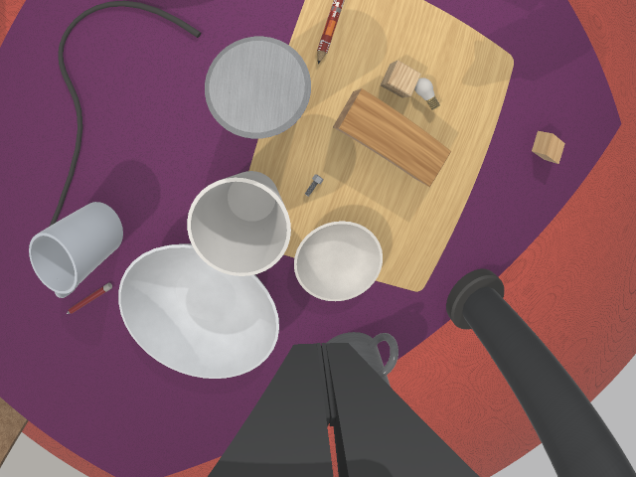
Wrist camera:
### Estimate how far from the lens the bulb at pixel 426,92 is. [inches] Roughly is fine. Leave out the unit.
11

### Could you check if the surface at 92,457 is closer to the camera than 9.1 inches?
No.

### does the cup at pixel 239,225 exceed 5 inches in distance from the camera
Yes.

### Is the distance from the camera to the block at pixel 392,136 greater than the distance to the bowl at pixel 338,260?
No.

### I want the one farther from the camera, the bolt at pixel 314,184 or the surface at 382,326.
surface at 382,326

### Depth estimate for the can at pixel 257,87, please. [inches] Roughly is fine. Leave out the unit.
6

